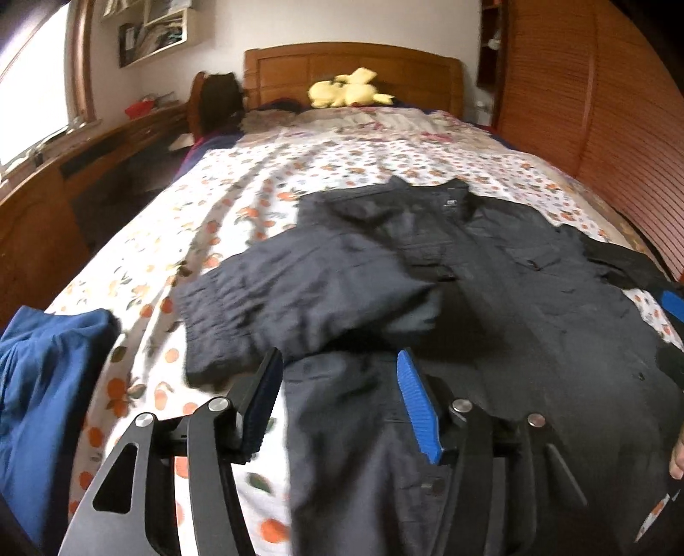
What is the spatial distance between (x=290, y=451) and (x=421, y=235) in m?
0.314

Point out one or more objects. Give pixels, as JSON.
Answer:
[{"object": "blue garment", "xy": [51, 377]}, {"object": "slatted wardrobe", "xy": [599, 106]}]

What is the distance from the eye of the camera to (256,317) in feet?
0.742

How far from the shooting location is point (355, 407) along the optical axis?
0.610ft

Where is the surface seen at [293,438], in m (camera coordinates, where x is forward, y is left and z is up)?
(0.165, 0.033, -0.108)

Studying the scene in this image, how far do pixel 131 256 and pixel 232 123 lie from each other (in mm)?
1077

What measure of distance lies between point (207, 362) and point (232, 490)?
0.578 ft

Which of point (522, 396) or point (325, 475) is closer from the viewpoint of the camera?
point (325, 475)

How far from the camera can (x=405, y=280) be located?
0.610 feet

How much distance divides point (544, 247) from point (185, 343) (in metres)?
0.534

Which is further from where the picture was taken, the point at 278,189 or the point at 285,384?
the point at 278,189

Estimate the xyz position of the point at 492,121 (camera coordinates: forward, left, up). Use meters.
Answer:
(1.205, -0.961, 1.048)

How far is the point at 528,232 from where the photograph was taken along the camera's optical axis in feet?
1.232

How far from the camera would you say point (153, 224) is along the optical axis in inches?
16.80

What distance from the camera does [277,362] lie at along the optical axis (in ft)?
0.358

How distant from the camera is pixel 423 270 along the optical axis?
1.037 ft

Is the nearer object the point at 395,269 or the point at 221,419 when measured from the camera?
the point at 221,419

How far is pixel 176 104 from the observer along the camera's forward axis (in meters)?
1.280
